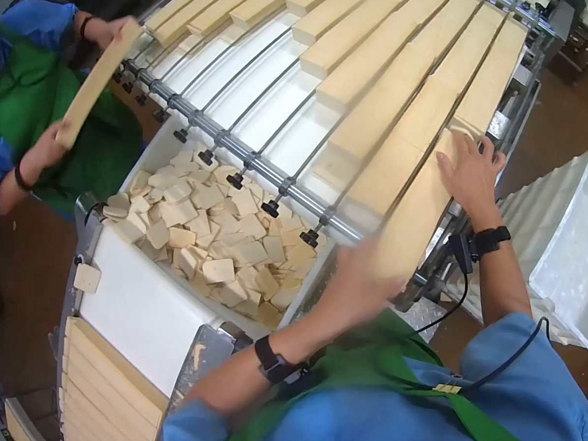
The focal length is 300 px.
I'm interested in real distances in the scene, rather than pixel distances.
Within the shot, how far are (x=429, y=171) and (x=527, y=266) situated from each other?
1.720ft

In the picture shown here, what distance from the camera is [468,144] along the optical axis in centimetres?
47.4

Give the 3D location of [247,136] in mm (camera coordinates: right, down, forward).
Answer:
(-107, -180, 641)

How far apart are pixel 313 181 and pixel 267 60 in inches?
14.09

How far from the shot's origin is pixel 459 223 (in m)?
0.552

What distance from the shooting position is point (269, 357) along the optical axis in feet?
1.097

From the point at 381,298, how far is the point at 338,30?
0.628 m

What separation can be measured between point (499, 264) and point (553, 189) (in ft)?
2.869

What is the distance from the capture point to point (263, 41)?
0.691 m

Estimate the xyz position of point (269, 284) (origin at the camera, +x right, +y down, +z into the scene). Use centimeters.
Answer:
(-6.9, 17.4, 81.1)

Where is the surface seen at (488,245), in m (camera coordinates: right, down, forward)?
(0.297, 0.043, 0.396)

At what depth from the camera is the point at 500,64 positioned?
0.539m

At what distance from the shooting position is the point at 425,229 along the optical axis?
0.464m

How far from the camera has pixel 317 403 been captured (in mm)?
269

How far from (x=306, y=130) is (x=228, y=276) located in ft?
1.364

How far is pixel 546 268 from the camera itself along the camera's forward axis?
2.450ft

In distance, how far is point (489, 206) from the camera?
41.5cm

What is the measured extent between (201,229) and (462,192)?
680mm
